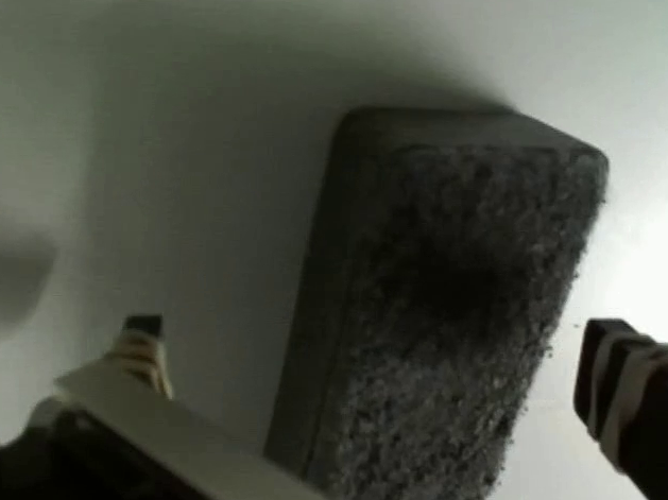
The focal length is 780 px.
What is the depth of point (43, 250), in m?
0.155
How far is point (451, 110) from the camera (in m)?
0.164
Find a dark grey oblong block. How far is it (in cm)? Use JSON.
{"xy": [461, 201], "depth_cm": 14.4}
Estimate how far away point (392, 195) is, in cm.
14.1
